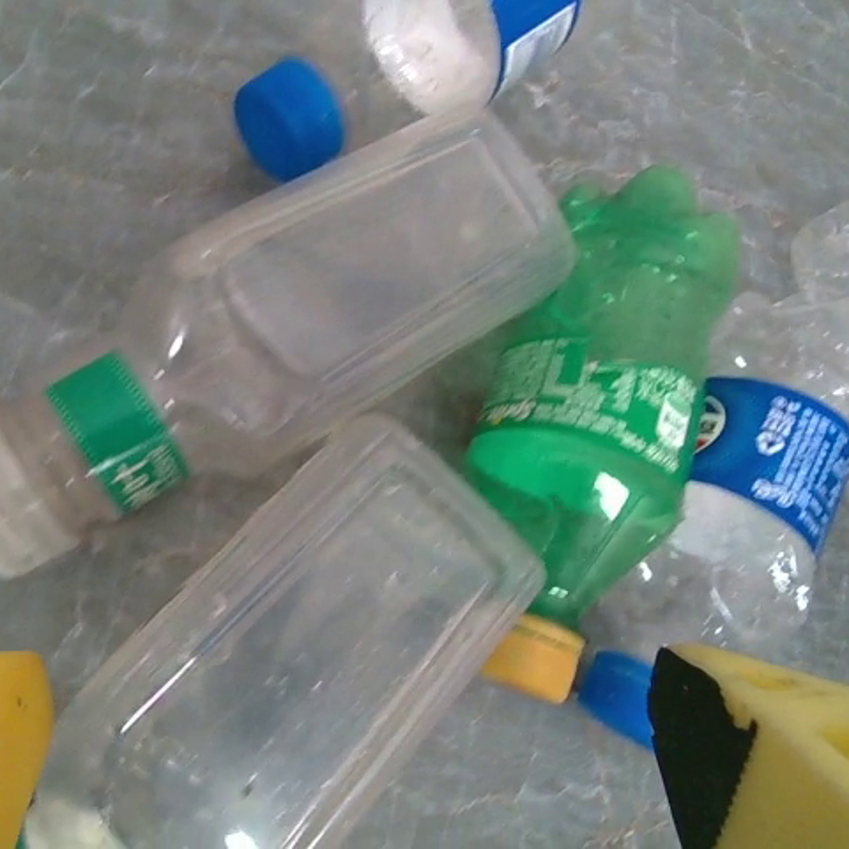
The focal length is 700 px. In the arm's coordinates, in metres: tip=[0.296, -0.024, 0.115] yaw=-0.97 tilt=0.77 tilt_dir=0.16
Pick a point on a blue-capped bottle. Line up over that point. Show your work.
Blue-capped bottle: pixel (370, 66)
Going straight down, the gripper lands at: (257, 655)
Gap right in the image: about 0.053 m
Gap up in the image: about 0.195 m
Image right, in the arm's axes = (cos(yaw), sin(yaw)) = (cos(-0.97), sin(-0.97)) = (0.565, -0.825)
Image up, in the arm's axes = (-sin(yaw), cos(yaw)) = (0.825, 0.565)
Move = gap right * image right + gap up * image up = 0.053 * (0.565, -0.825) + 0.195 * (0.825, 0.565) = (0.191, 0.066) m
Goal = tip + move = (0.296, -0.024) + (0.191, 0.066) = (0.487, 0.042) m
Length of the move = sqrt(0.191^2 + 0.066^2) = 0.202 m
Lined up before moving (within 0.02 m)? 0.202 >= 0.02, so no
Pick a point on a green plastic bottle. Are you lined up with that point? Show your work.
Green plastic bottle: pixel (582, 446)
Going straight down, the gripper lands at: (257, 655)
Gap right in the image: about 0.085 m
Gap up in the image: about 0.047 m
Image right, in the arm's axes = (cos(yaw), sin(yaw)) = (cos(-0.97), sin(-0.97)) = (0.565, -0.825)
Image up, in the arm's axes = (-sin(yaw), cos(yaw)) = (0.825, 0.565)
Move = gap right * image right + gap up * image up = 0.085 * (0.565, -0.825) + 0.047 * (0.825, 0.565) = (0.087, -0.044) m
Goal = tip + move = (0.296, -0.024) + (0.087, -0.044) = (0.383, -0.068) m
Length of the move = sqrt(0.087^2 + (-0.044)^2) = 0.097 m
Lined up (within 0.02 m)? 0.097 >= 0.02, so no
